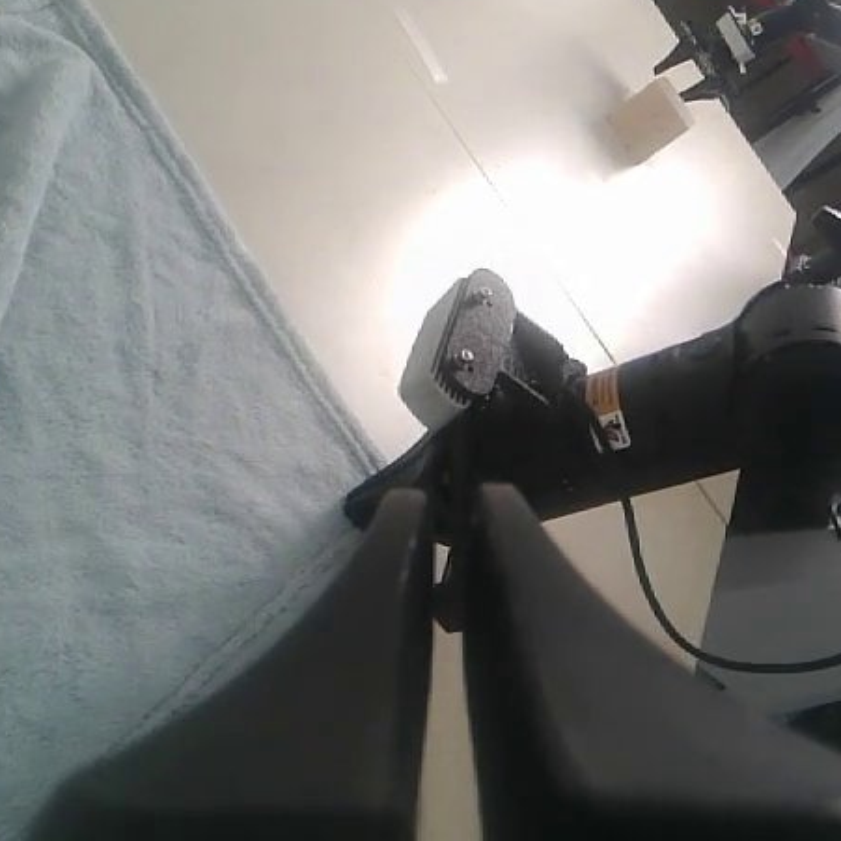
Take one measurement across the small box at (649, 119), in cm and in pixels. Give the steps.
True size ≈ 8.0 cm
Opposite edges: (632, 95), (668, 145)
Size in pixels = √((668 − 632)² + (145 − 95)²) = 62 px
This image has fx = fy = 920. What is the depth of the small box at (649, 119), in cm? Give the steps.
Depth = focal length × true size / size in pixels = 920 × 8.0 / 62 = 118.7 cm
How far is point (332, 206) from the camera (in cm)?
60.2
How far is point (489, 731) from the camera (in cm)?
9.6
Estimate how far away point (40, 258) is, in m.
0.400
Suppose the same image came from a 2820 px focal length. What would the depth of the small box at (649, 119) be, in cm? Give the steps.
Depth = focal length × true size / size in pixels = 2820 × 8.0 / 62 = 363.9 cm
